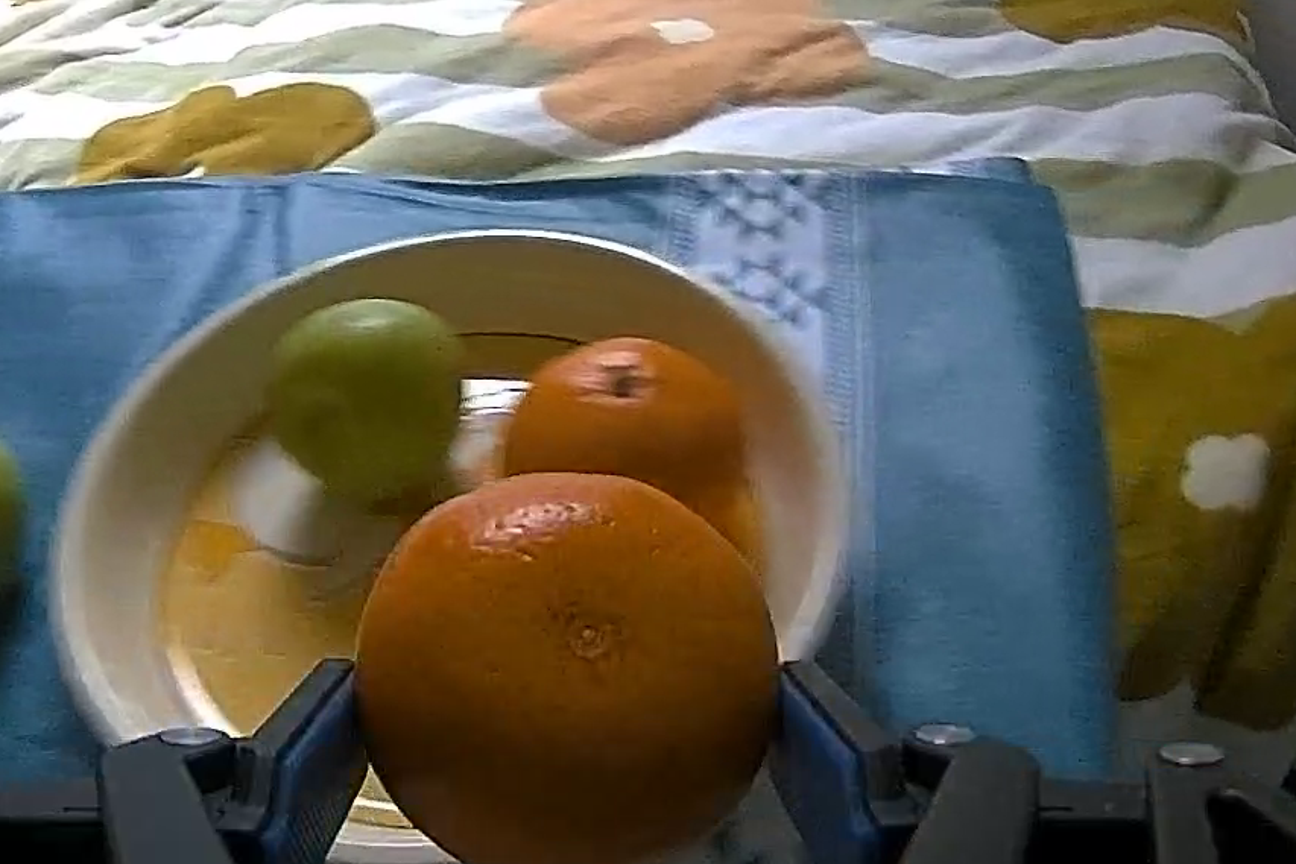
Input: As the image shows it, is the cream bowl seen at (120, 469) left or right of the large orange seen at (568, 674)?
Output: left
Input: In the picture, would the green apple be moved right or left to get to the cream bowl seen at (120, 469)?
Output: left
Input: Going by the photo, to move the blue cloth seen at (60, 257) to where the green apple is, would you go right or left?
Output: right
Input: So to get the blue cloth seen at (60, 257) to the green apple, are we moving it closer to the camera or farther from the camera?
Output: closer
